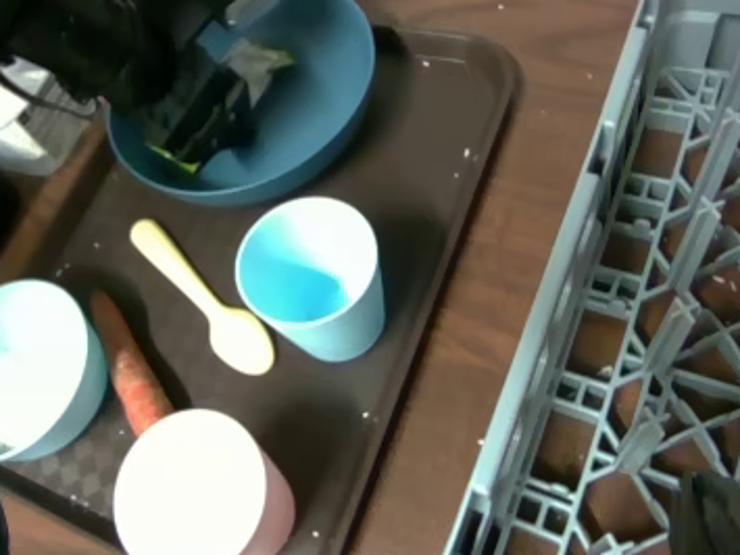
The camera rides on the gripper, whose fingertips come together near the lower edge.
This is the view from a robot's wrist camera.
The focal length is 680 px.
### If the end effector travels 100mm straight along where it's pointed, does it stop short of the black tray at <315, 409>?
yes

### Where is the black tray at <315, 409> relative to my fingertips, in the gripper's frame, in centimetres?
left 0.7, down 16.5 and forward 26.6

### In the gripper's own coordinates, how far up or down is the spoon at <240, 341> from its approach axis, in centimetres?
down 14.0

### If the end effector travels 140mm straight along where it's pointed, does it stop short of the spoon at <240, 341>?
yes

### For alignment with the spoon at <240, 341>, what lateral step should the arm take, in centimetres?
left 5.6

